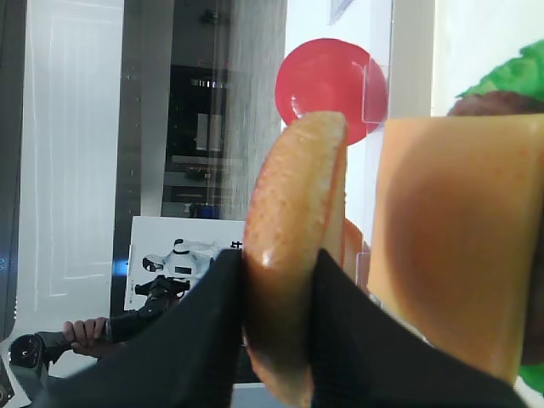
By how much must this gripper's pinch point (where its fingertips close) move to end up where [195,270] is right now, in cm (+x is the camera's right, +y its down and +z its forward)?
(-50.0, 48.5, 251.8)

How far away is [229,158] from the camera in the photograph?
6802 mm

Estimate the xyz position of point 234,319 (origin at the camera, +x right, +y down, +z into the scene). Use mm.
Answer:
(-11, 34, 109)

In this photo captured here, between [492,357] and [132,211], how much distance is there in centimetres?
641.2

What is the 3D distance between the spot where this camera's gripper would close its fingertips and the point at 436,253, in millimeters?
68

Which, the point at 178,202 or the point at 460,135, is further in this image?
the point at 178,202

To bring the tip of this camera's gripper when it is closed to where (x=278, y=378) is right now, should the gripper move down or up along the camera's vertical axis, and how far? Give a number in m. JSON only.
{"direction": "down", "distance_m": 0.025}

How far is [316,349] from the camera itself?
0.344 ft

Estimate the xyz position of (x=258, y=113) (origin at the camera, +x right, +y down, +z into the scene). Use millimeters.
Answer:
(-203, -988, 5313)

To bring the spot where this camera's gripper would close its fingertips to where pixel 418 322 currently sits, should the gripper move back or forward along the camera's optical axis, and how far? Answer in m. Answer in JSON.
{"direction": "forward", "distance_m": 0.041}

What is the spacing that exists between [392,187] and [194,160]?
262.77 inches

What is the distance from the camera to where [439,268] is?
152 mm

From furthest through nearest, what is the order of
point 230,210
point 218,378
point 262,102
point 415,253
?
point 230,210 > point 262,102 > point 415,253 > point 218,378

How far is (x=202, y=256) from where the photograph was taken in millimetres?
2670

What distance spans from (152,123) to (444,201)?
6.49m

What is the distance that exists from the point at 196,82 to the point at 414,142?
6.76 meters

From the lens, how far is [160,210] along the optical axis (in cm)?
646.7

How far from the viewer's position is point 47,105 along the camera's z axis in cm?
542.9

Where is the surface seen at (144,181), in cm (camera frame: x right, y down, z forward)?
(-194.9, -13.6, 624.8)

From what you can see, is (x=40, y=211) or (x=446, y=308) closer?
(x=446, y=308)

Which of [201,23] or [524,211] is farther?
[201,23]

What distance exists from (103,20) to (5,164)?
2248 mm

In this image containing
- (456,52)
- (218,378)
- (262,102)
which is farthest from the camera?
(262,102)

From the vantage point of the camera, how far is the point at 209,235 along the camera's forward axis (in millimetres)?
2711

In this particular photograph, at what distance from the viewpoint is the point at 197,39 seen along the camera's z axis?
21.467 ft

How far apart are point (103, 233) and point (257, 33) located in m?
3.45

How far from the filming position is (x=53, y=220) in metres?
5.58
